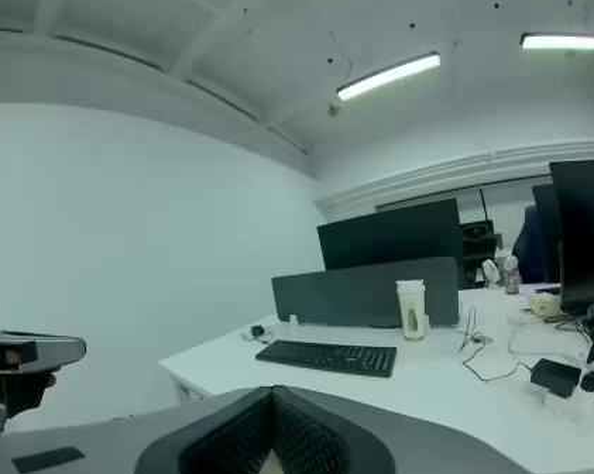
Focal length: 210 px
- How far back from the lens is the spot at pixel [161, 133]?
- 67.0 inches
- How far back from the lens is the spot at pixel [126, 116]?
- 56.6 inches
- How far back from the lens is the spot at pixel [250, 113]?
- 119.4 inches
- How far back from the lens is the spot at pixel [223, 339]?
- 36.1 inches
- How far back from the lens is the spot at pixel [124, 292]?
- 44.4 inches
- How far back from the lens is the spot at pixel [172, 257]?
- 58.9 inches
